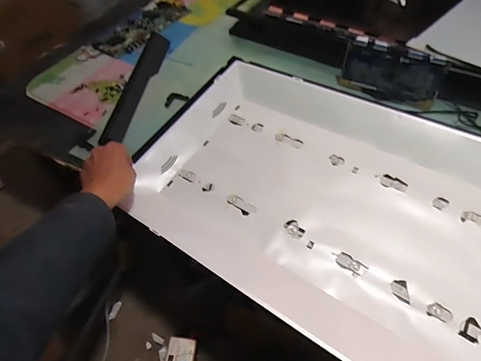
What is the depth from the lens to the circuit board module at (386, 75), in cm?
69.6
